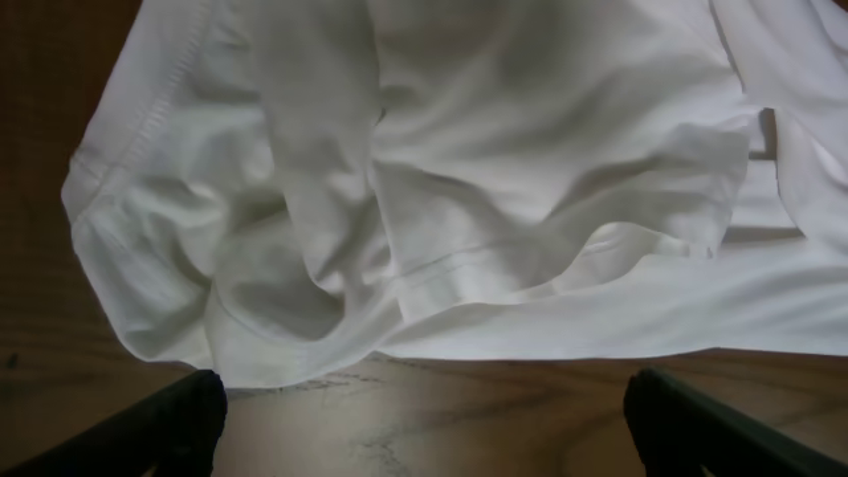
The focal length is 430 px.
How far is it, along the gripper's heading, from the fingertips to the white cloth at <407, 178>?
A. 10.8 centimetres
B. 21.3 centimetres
A
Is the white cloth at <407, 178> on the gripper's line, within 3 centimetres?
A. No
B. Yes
B
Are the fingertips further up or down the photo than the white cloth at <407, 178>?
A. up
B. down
B
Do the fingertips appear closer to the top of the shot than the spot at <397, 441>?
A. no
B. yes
B
